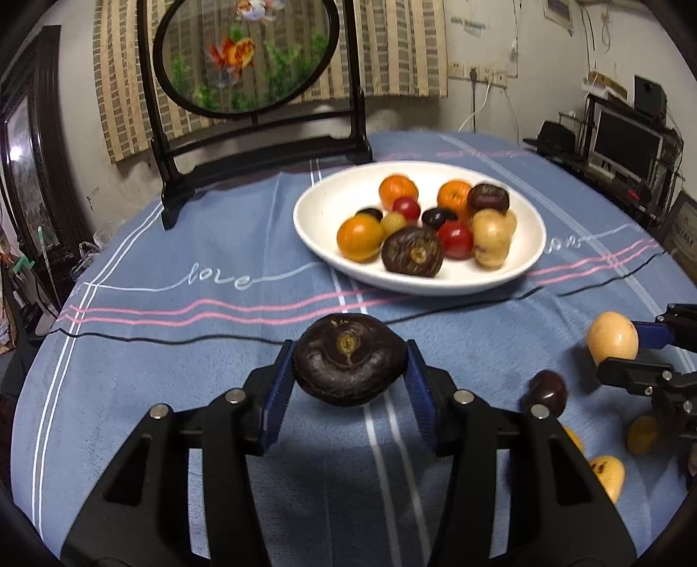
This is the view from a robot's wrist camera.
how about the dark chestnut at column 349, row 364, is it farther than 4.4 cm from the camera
Yes

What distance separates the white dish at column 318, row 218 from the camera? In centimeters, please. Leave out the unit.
27.9

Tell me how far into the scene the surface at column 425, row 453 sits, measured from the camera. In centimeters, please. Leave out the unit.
11.3

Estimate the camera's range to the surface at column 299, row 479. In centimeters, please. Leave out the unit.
10.6

